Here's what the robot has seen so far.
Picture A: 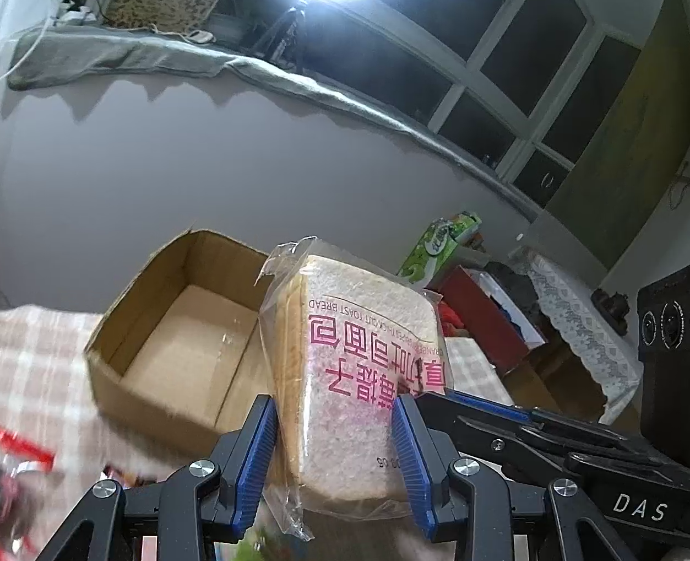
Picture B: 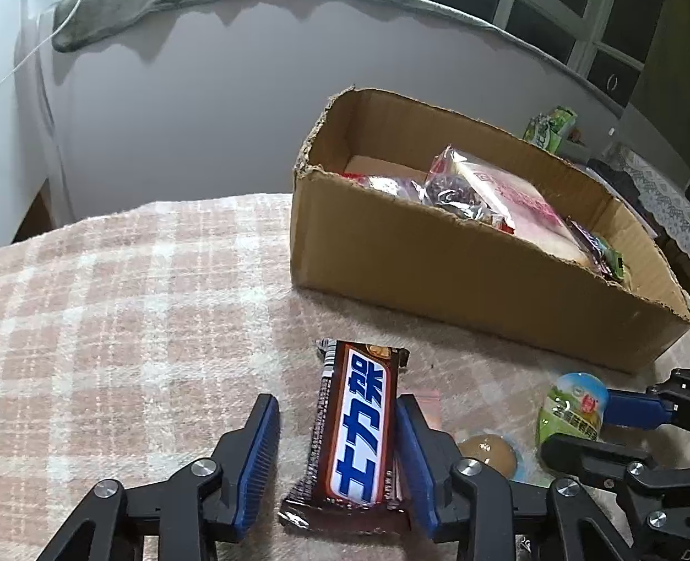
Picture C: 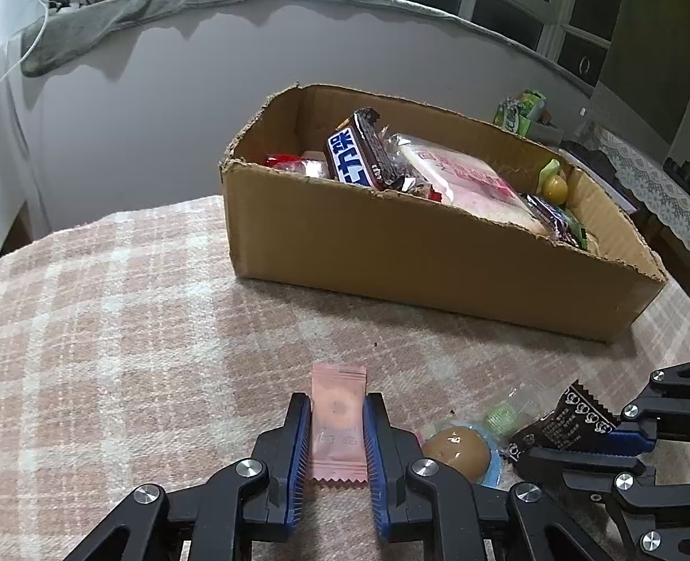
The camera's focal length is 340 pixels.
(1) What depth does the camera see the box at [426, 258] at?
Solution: Roughly 145 millimeters
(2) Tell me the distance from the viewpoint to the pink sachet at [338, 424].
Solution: Roughly 116 millimeters
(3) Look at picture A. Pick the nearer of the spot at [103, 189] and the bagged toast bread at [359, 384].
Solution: The bagged toast bread at [359, 384]
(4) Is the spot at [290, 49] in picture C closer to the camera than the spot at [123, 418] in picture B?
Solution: Nope
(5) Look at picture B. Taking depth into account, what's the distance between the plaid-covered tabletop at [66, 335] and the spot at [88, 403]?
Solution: Roughly 41 millimeters
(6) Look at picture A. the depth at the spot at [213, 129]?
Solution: Roughly 539 millimeters
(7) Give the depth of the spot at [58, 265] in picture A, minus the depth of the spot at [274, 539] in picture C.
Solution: 470 millimeters
